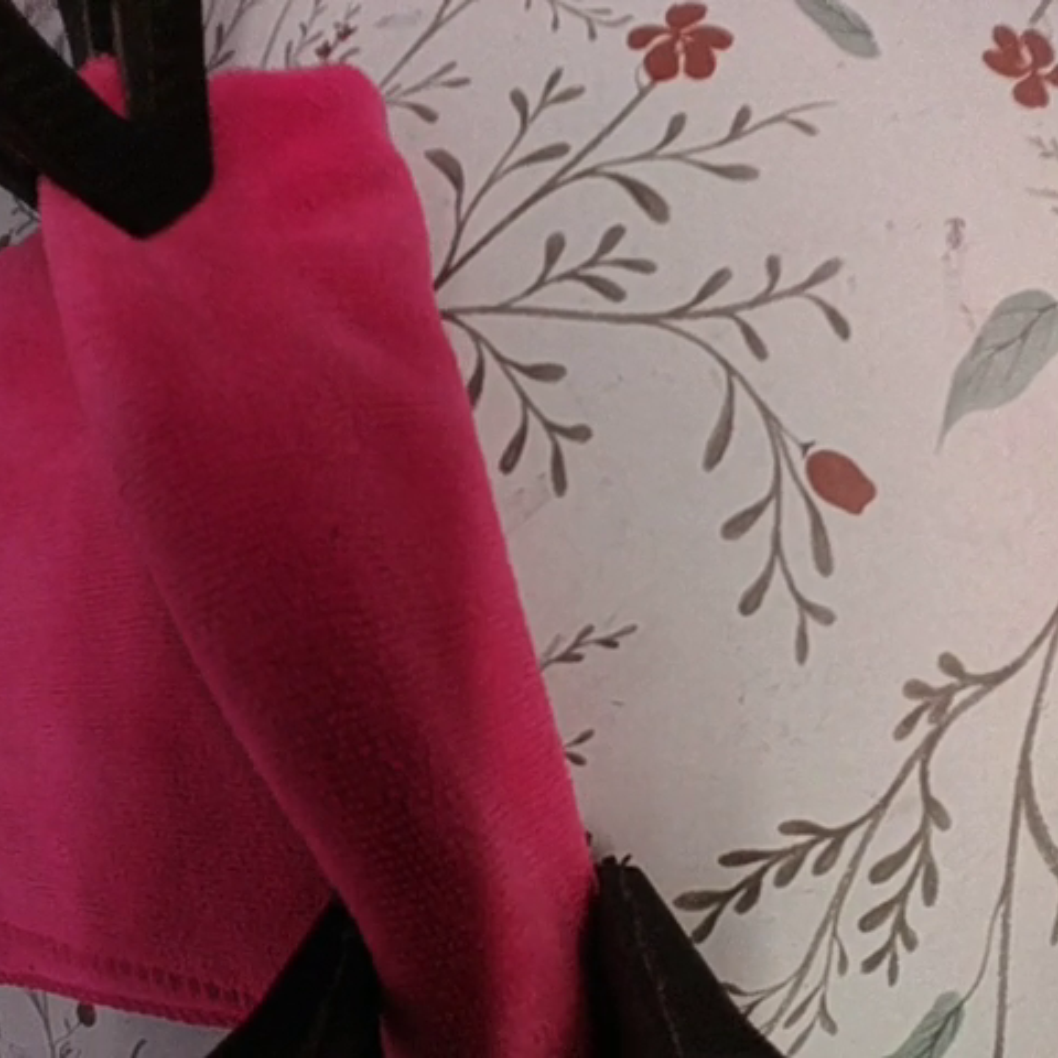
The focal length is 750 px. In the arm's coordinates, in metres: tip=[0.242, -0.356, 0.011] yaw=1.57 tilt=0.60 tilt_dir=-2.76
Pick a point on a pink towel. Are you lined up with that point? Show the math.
Pink towel: pixel (164, 660)
Where the gripper would land if lowered straight down: (496, 897)
Error right in the picture ~ -0.051 m
Error up in the picture ~ 0.032 m
Picture right, in the arm's axes = (cos(yaw), sin(yaw)) = (cos(1.57), sin(1.57)) = (0.001, 1.000)
Picture up, in the arm's axes = (-sin(yaw), cos(yaw)) = (-1.000, 0.001)
Move = error right * picture right + error up * picture up = -0.051 * (0.001, 1.000) + 0.032 * (-1.000, 0.001) = (-0.032, -0.051) m
New position = tip + move = (0.242, -0.356) + (-0.032, -0.051) = (0.210, -0.407) m
Distance to move = sqrt((-0.032)**2 + (-0.051)**2) = 0.060 m
Lined up (within 0.02 m)? 0.060 >= 0.02, so no
